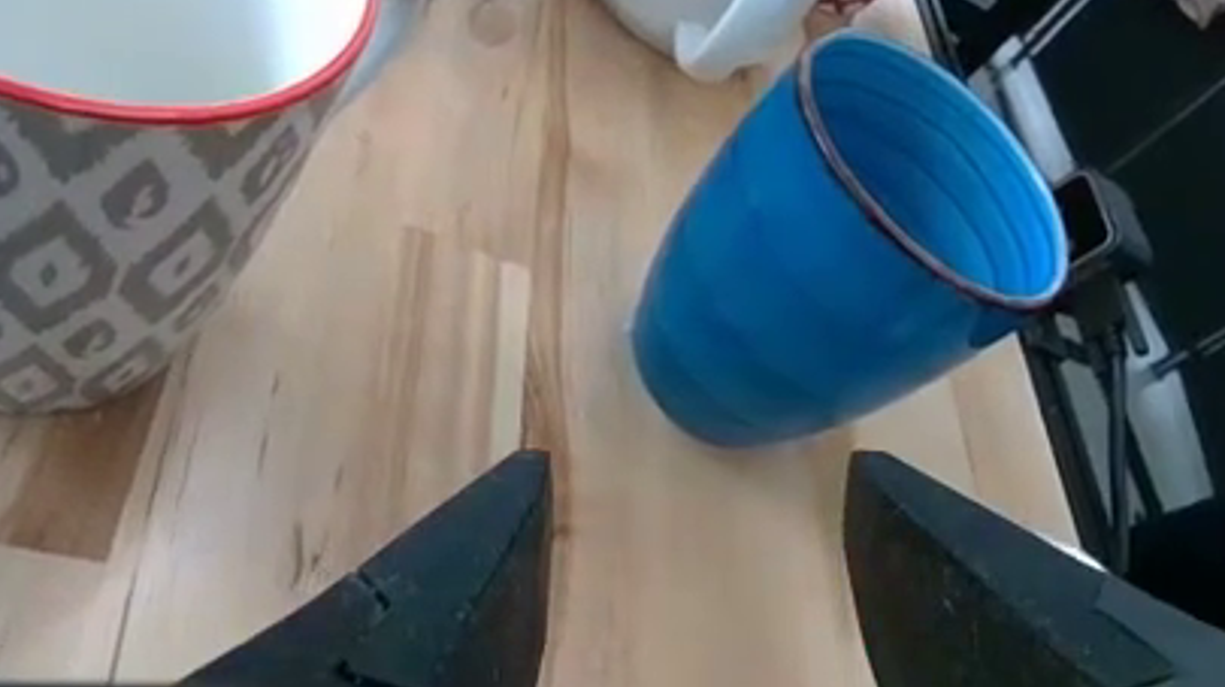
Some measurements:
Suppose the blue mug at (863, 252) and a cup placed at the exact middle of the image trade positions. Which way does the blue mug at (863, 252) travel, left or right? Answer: Left.
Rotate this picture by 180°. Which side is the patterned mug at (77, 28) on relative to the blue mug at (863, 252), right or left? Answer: Right.
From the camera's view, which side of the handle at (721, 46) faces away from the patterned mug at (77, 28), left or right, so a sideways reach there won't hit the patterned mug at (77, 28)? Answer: Right.
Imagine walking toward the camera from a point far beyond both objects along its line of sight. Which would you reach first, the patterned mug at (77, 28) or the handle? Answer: The handle.
